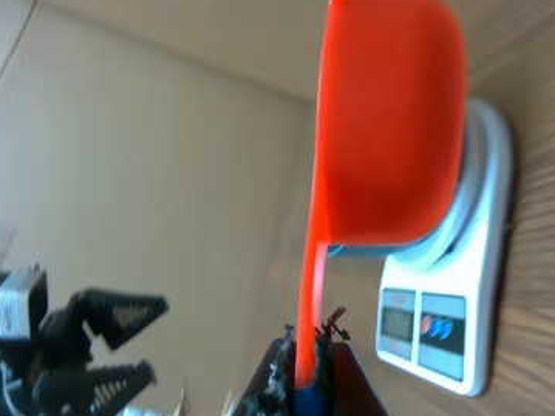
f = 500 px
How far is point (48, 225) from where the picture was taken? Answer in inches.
approximately 45.0 inches
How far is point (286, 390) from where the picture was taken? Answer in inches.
approximately 2.9 inches
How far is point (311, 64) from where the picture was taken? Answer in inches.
approximately 37.7 inches
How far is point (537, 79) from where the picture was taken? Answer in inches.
approximately 13.6 inches
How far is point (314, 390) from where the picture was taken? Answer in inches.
approximately 2.9 inches
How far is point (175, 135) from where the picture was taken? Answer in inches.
approximately 45.2 inches
